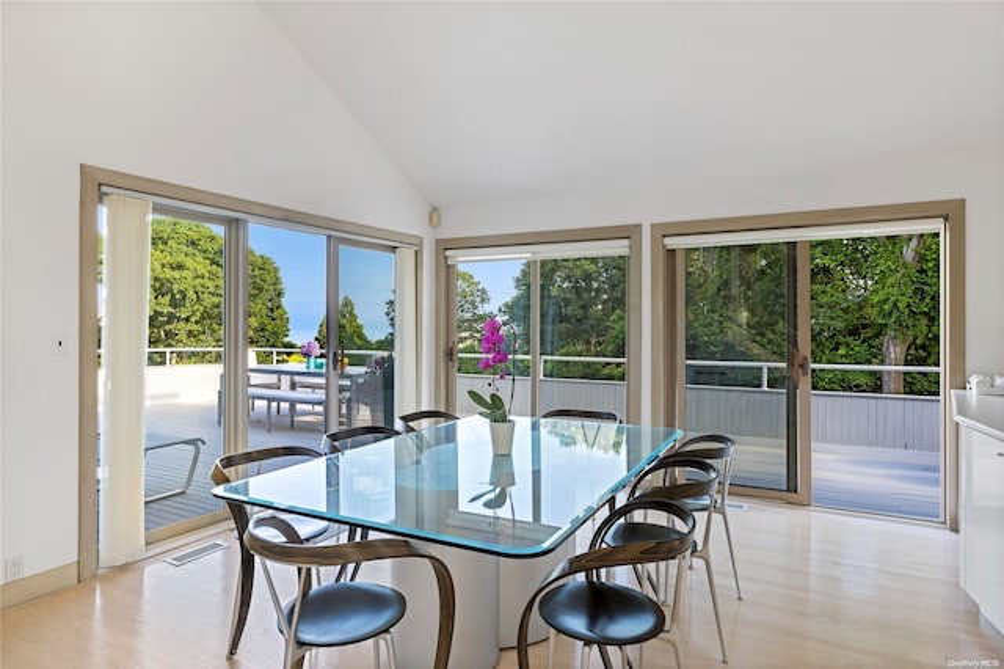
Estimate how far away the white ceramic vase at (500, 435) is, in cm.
268.0
